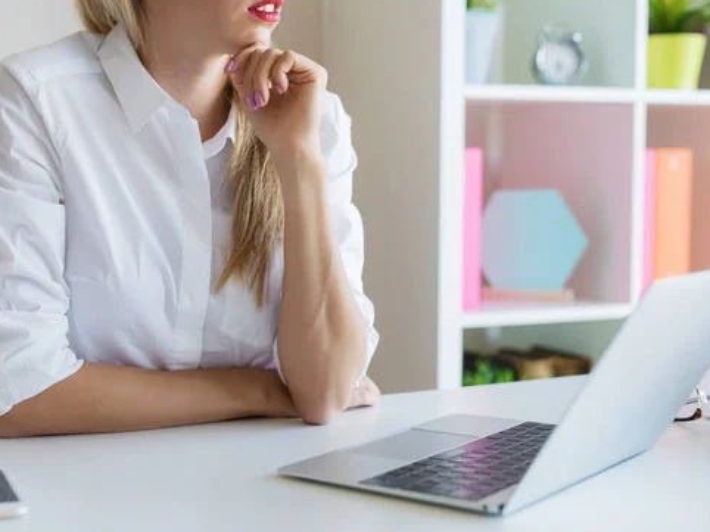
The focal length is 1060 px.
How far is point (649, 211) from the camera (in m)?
2.414
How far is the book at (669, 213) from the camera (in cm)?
243.8
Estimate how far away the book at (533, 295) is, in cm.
237.9
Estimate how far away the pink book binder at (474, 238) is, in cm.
217.4
